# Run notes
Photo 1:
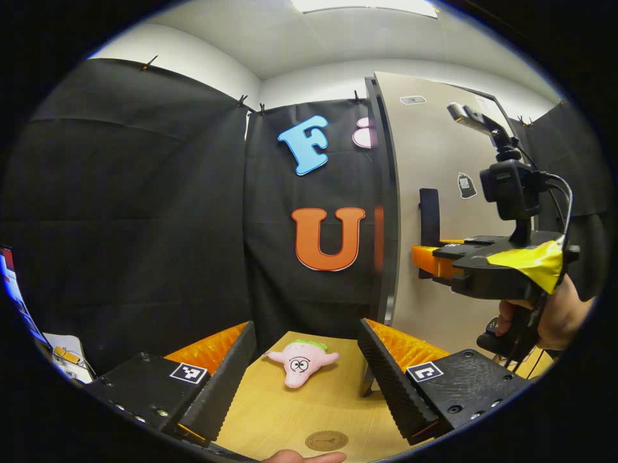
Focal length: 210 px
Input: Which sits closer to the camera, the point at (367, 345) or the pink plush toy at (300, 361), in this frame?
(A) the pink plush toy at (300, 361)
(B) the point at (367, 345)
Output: B
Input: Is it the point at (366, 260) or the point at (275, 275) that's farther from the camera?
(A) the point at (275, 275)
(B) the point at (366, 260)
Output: A
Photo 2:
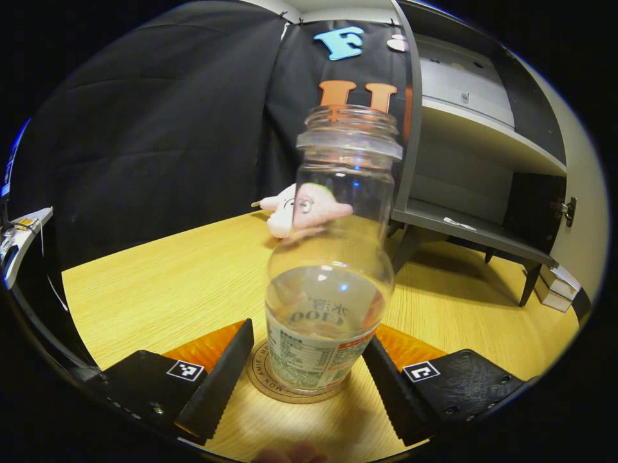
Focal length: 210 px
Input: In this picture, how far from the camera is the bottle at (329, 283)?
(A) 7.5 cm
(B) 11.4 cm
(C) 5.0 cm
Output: A
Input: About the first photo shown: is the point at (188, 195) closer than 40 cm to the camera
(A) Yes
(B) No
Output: B
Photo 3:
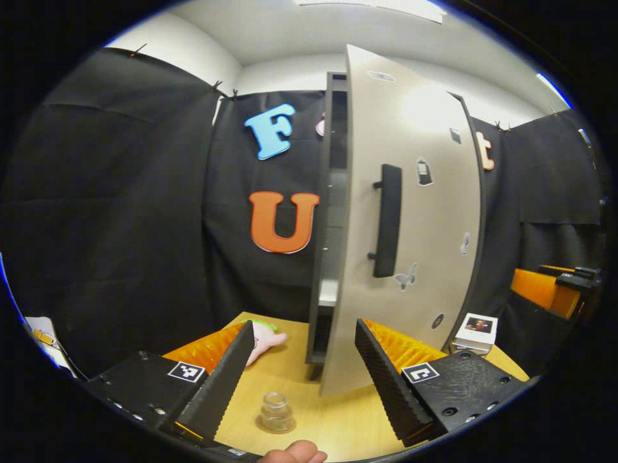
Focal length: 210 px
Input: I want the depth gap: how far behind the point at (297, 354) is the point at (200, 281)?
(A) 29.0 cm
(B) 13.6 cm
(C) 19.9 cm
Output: A
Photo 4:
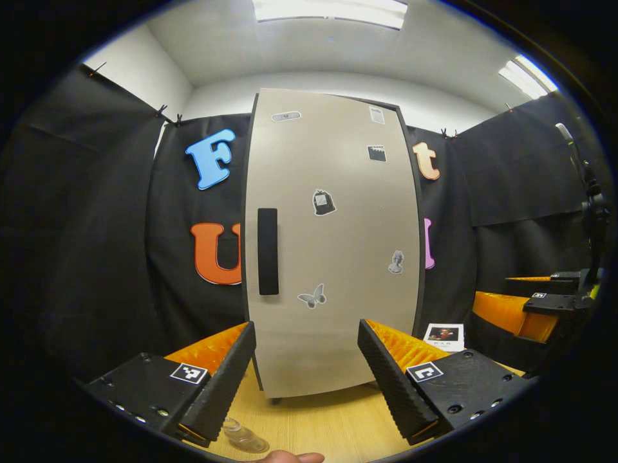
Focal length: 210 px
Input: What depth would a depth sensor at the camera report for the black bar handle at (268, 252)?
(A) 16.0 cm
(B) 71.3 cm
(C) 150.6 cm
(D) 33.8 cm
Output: D
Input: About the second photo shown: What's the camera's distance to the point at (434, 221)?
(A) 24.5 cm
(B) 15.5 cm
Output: A
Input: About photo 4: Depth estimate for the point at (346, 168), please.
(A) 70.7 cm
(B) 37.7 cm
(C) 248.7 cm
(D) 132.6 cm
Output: B
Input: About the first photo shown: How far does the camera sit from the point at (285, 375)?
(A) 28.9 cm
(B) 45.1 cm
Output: B
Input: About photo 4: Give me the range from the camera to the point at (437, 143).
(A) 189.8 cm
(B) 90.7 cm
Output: B
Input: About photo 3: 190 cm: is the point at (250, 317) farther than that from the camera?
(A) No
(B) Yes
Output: A
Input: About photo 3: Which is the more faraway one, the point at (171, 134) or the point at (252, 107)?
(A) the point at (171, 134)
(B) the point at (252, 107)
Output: B
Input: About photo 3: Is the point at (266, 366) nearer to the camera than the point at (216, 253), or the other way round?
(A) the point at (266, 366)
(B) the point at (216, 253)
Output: A
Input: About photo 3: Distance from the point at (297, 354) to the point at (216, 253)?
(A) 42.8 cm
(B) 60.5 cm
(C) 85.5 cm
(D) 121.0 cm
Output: B
